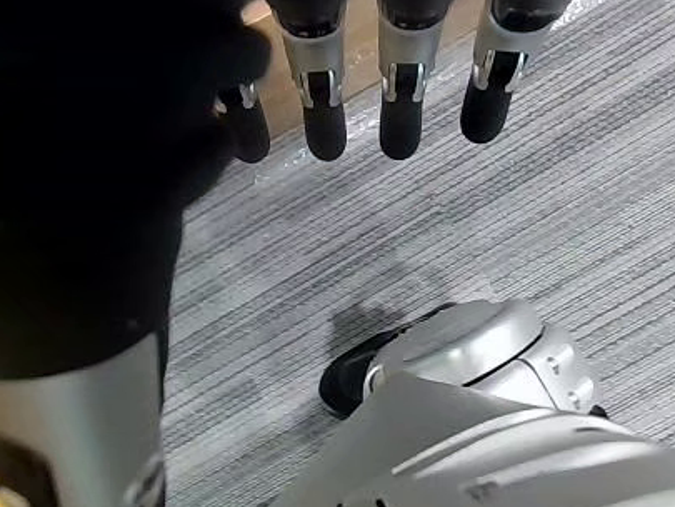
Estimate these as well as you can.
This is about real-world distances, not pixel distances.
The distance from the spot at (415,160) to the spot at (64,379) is 20.3 in.
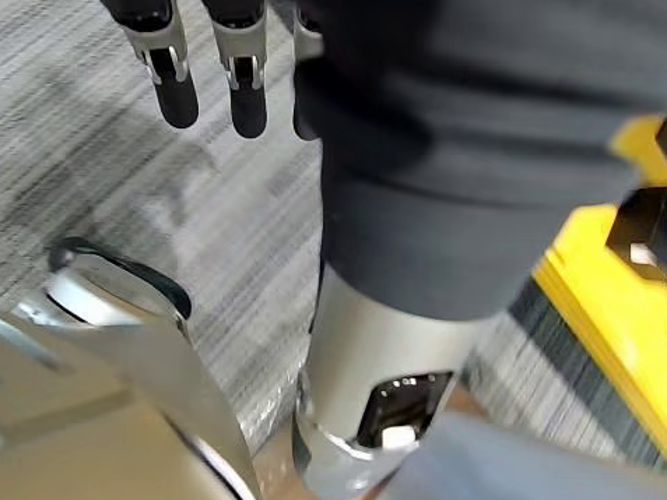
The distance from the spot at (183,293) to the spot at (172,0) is 18.5 in.
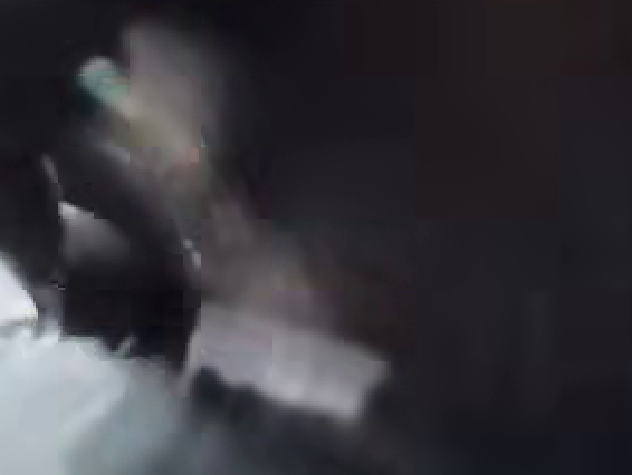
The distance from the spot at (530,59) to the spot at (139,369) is 4.6 in.
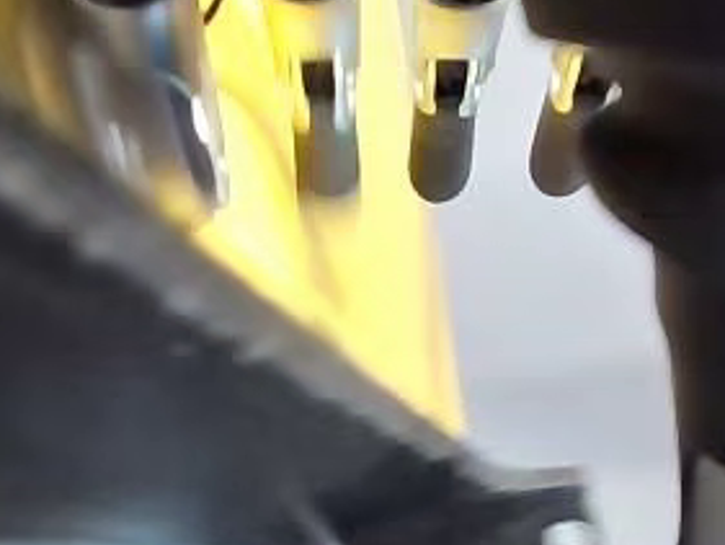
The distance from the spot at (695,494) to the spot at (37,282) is 2.6 in.
